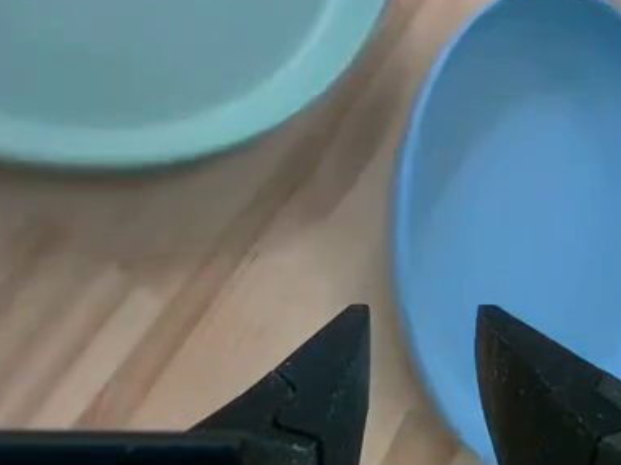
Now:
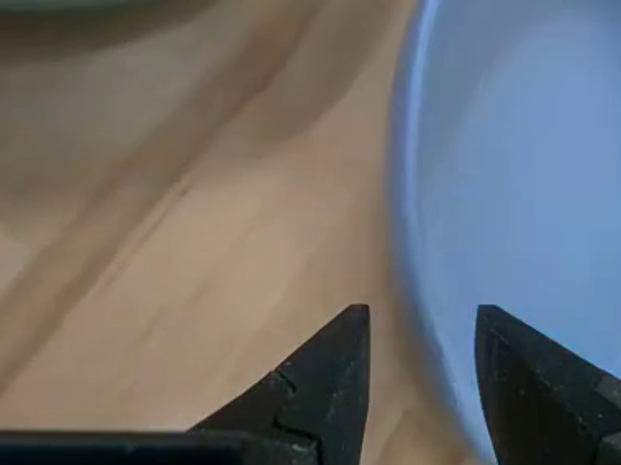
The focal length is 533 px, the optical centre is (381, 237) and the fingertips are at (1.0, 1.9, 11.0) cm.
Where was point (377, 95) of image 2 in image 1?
[381, 180]
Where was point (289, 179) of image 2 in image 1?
[322, 243]
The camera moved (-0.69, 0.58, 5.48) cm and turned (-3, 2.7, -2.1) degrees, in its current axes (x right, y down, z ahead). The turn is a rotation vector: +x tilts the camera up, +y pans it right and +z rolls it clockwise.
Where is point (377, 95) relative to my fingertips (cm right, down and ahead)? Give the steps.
Match in image 1: (381, 180)
Lens distortion: small
Without the rotation = (381, 180) rotated by (3, -2.7, 2.1) degrees = (358, 151)
Shift in y = 151 - 95 = 56 px
Pixels from centre = 151 - 237 = -86 px
Depth = (focal length · move down - pixels from centre · move ahead) / shift = (533 · 0.58 - (-86) · 5.48) / 56 = (309.14 - (-471.28)) / 56 = 780.42 / 56 = 13.9 cm
Right of the camera = (x - centre x) · depth / focal length = (377 - 381) · 13.9 / 533 = -0.1 cm
Down from the camera = (y - centre y) · depth / focal length = (95 - 237) · 13.9 / 533 = -3.7 cm
From the fingertips = (right, down, depth) - fingertips = (-0.1, -3.7, 13.9) - (1.0, 1.9, 11.0) = (-1.1, -5.6, 2.9) cm
Would the fingertips close on that exact spot? no
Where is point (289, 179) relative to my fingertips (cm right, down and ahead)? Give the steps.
Match in image 1: (322, 243)
Lens distortion: small
Without the rotation = (322, 243) rotated by (3, -2.7, 2.1) degrees = (297, 212)
Shift in y = 212 - 179 = 33 px
Pixels from centre = 212 - 237 = -25 px
Depth = (focal length · move down - pixels from centre · move ahead) / shift = (533 · 0.58 - (-25) · 5.48) / 33 = (309.14 - (-137)) / 33 = 446.14 / 33 = 13.5 cm
Right of the camera = (x - centre x) · depth / focal length = (289 - 381) · 13.5 / 533 = -2.3 cm
Down from the camera = (y - centre y) · depth / focal length = (179 - 237) · 13.5 / 533 = -1.5 cm
From the fingertips = (right, down, depth) - fingertips = (-2.3, -1.5, 13.5) - (1.0, 1.9, 11.0) = (-3.3, -3.4, 2.5) cm
Would the fingertips close on that exact spot? no
